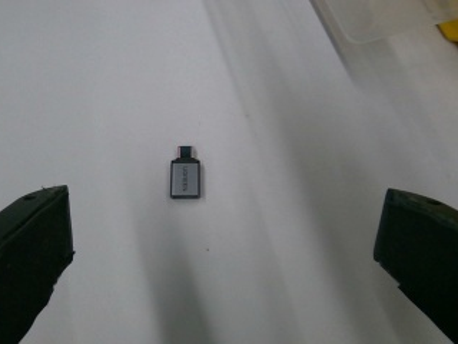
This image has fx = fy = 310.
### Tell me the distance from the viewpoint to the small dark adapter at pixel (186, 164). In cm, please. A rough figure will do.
15cm.

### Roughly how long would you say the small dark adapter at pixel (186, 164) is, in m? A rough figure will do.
0.03m.

